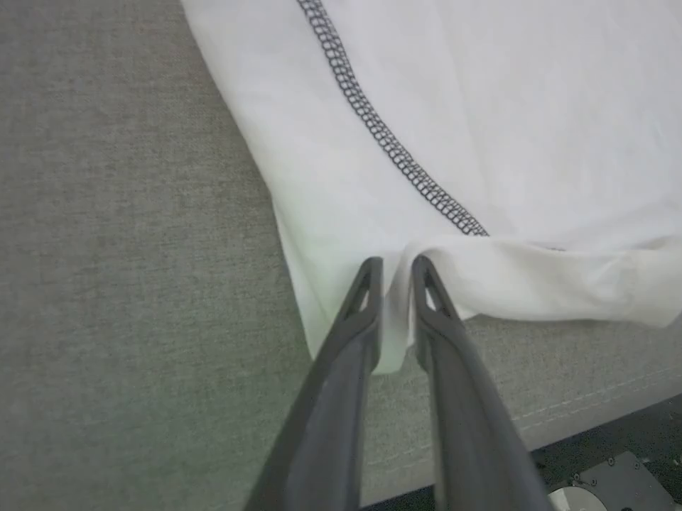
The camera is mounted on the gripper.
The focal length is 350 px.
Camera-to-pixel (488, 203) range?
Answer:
14.8 centimeters
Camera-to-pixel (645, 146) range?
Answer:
16.9 centimeters
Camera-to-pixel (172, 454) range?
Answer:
11.8 centimeters
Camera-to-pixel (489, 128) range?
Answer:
15.2 centimeters
